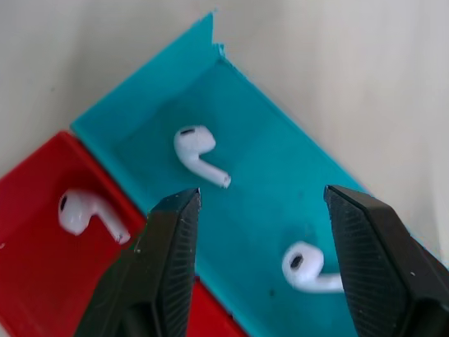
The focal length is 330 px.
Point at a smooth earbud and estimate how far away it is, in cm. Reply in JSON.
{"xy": [303, 263], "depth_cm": 12.5}
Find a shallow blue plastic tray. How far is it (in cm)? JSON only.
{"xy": [271, 208], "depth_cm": 15.6}
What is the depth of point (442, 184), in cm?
17.4
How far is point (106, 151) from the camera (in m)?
0.155
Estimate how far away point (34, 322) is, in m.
0.140
